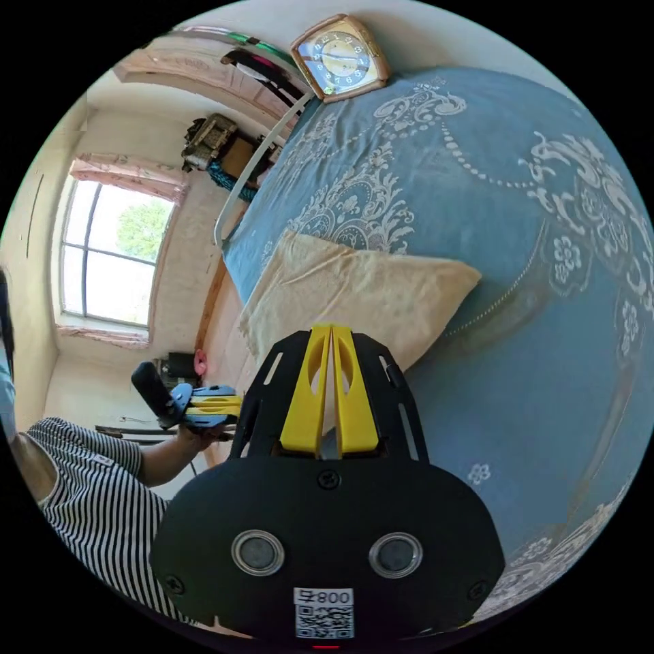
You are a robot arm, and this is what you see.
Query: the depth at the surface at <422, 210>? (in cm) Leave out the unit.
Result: 18.8
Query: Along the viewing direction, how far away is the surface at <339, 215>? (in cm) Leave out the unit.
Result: 28.3
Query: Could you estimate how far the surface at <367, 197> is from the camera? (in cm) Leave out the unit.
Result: 24.9
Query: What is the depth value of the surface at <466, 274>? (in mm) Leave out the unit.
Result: 131
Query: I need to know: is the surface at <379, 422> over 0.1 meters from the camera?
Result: nope
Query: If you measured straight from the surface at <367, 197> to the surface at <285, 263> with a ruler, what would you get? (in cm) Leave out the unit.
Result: 17.3
